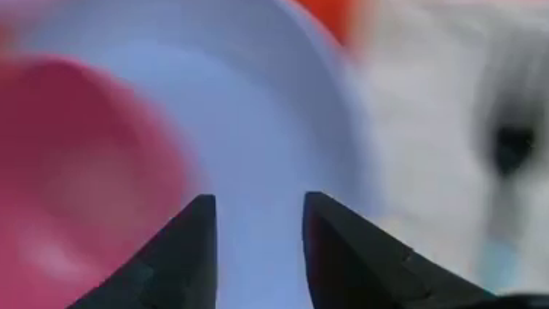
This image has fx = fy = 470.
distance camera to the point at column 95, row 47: 28.3cm
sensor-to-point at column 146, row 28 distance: 27.0cm
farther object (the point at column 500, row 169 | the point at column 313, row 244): The point at column 500, row 169
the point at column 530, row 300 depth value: 4.3cm
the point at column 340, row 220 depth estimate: 9.1cm
